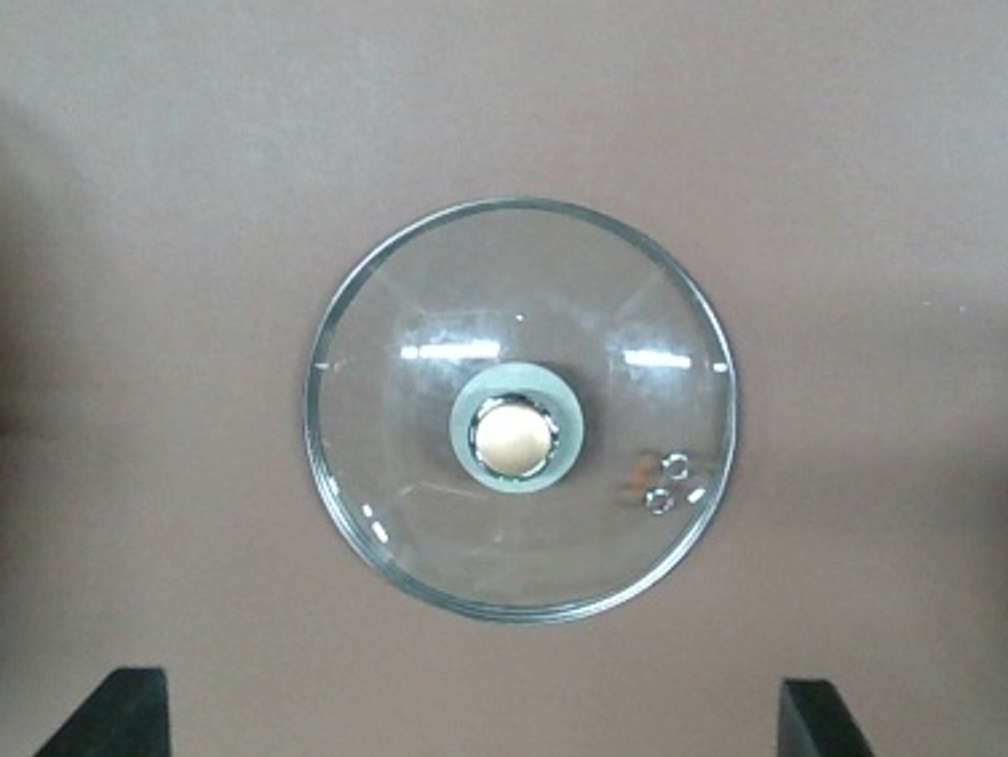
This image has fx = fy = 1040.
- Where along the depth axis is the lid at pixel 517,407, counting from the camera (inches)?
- about 20.6 in
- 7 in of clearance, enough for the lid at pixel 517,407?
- no
